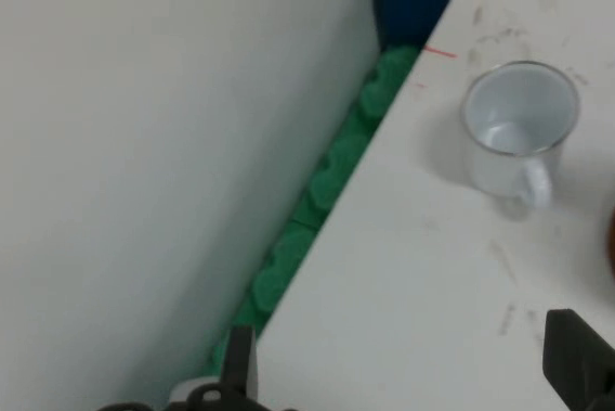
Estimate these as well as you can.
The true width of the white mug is 3.1 in.
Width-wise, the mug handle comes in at 0.8 in.
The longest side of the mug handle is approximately 1.4 in.
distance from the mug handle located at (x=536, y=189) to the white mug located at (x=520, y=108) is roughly 3.9 in
